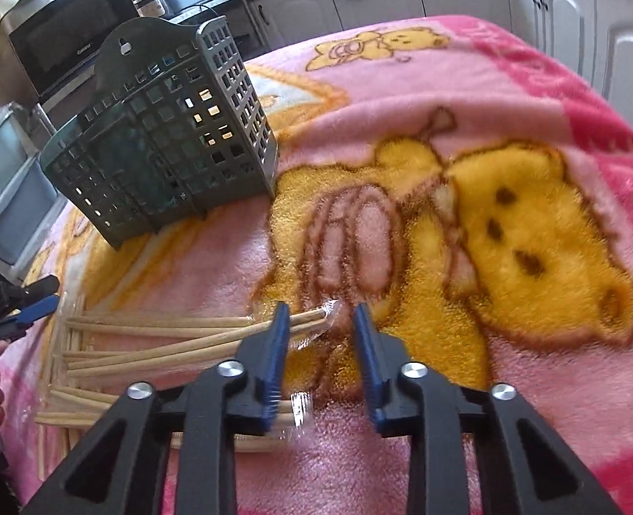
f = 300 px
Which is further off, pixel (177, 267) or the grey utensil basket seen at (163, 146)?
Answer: Pixel (177, 267).
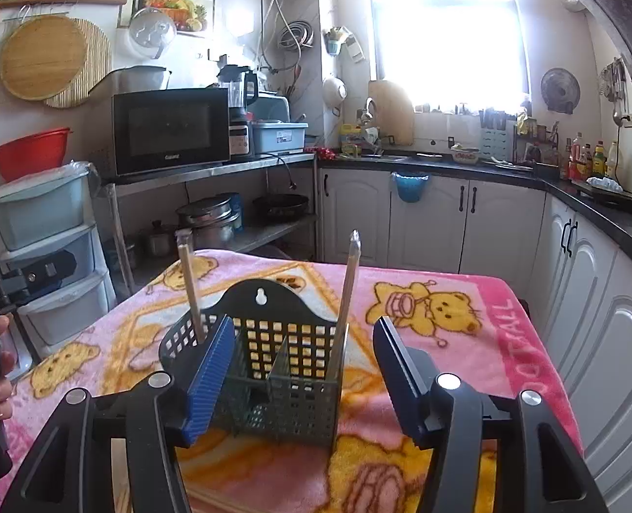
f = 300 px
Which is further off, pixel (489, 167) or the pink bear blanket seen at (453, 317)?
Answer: Pixel (489, 167).
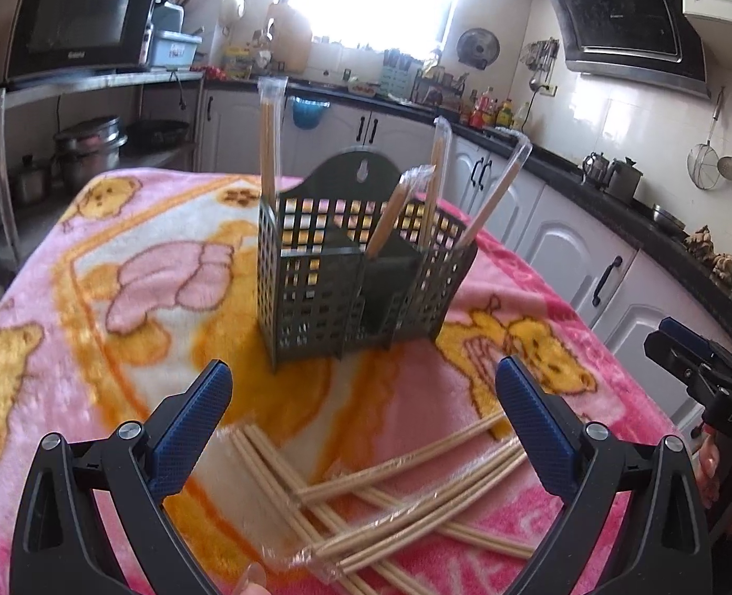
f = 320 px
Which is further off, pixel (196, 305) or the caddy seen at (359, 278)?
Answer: Pixel (196, 305).
